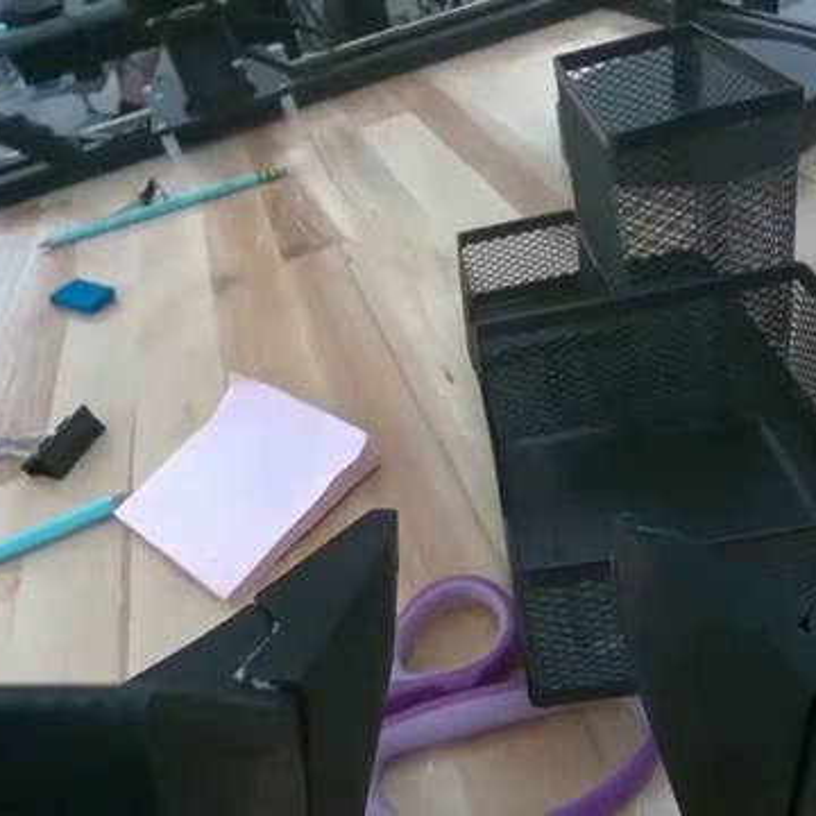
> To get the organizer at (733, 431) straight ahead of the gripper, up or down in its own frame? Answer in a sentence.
In the end effector's frame, pointing straight at the organizer at (733, 431) requires the gripper to move down.
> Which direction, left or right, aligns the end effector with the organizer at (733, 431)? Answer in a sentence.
Relative to the end effector, the organizer at (733, 431) falls on the right.
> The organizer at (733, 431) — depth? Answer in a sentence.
Judging by eye, the organizer at (733, 431) is 24.4 centimeters from the camera.
